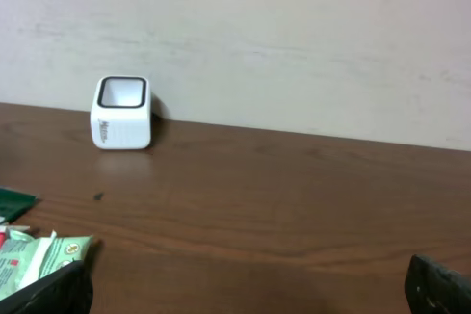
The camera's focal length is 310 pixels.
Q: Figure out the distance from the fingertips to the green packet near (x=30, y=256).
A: 25.6 cm from the fingertips.
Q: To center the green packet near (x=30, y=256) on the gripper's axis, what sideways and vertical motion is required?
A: Shift 18.5 cm to the left and 10.7 cm down.
